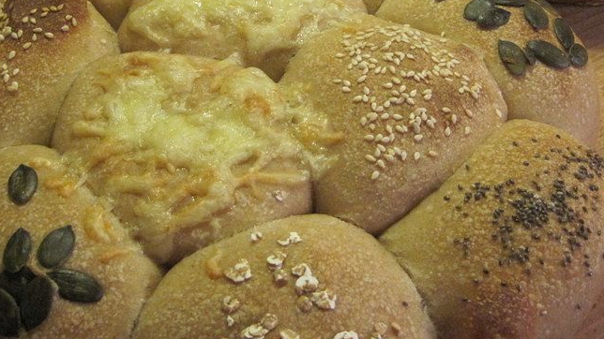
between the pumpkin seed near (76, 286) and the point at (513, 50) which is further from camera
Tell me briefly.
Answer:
I'd go with the point at (513, 50).
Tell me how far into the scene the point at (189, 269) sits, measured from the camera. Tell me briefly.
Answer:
Looks like 30.2 cm.
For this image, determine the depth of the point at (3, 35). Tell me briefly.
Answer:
Somewhere near 34.3 cm.
